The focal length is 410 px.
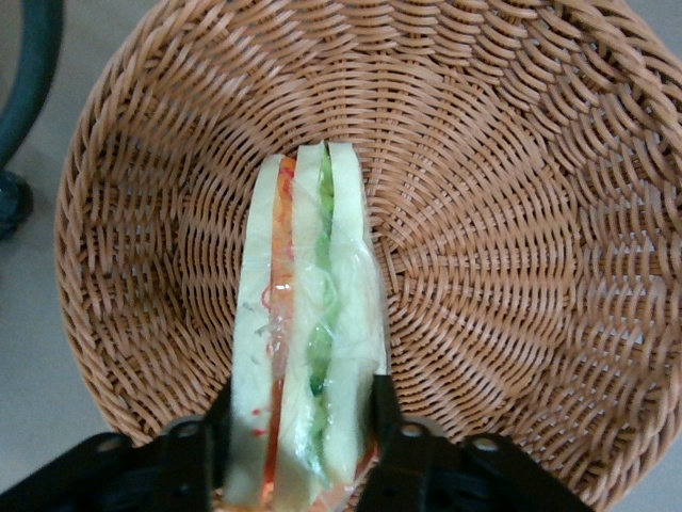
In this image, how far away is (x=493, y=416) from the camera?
22.5cm

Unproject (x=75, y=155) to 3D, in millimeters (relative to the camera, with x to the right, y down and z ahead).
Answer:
(-124, -49, 189)

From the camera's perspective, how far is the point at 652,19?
198mm

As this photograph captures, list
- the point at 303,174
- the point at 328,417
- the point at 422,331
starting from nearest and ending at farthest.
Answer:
the point at 328,417
the point at 303,174
the point at 422,331

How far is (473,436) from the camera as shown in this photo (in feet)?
0.36

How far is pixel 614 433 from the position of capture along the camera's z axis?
0.591ft

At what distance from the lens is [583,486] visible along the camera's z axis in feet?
0.60

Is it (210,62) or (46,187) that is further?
(46,187)

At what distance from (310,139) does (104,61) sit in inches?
5.21

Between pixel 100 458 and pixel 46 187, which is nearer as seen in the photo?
pixel 100 458

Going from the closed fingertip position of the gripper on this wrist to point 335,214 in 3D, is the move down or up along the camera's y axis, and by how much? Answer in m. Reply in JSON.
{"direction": "up", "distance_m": 0.070}

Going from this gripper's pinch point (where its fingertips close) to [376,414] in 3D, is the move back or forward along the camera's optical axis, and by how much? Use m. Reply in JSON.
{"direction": "back", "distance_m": 0.030}

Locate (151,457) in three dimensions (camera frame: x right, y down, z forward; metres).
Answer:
(-0.051, 0.051, 0.108)

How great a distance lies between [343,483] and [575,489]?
124mm

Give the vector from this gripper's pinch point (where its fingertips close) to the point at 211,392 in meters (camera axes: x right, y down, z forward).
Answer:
(-0.065, 0.023, 0.076)

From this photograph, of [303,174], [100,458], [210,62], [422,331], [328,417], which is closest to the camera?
[100,458]

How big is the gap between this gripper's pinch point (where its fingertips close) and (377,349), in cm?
3.8

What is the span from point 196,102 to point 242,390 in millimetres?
147

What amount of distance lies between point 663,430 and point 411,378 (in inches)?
4.34

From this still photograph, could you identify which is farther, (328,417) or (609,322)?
(609,322)

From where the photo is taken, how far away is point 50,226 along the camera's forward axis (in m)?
0.26

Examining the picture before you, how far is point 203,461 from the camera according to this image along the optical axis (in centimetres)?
9.7

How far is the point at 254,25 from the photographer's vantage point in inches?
7.32

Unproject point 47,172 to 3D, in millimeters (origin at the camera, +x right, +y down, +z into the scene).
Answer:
(-181, -55, 251)

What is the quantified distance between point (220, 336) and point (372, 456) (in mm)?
132

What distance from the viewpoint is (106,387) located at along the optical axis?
0.20 metres

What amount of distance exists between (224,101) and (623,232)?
0.660 feet
